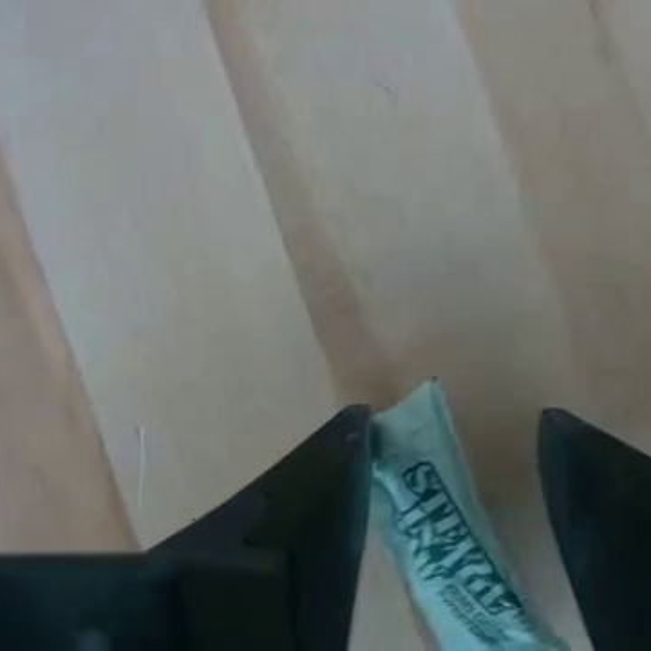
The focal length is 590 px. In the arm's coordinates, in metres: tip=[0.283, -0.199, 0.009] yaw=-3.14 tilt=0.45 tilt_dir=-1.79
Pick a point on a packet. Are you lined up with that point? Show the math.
Packet: pixel (431, 516)
Going straight down, the gripper lands at: (457, 433)
Gap right in the picture ≈ -0.005 m
Gap up in the picture ≈ -0.015 m
Picture right, in the arm's axes = (cos(yaw), sin(yaw)) = (cos(-3.14), sin(-3.14)) = (-1.000, -0.002)
Picture up, in the arm's axes = (-sin(yaw), cos(yaw)) = (0.002, -1.000)
Move = gap right × picture right + gap up × picture up = -0.005 × (-1.000, -0.002) + (-0.015) × (0.002, -1.000) = (0.005, 0.015) m
Target = tip + move = (0.283, -0.199) + (0.005, 0.015) = (0.288, -0.184) m
Distance to move = √(0.005² + 0.015²) = 0.016 m
Lined up (within 0.02 m)? 0.016 < 0.02, so yes
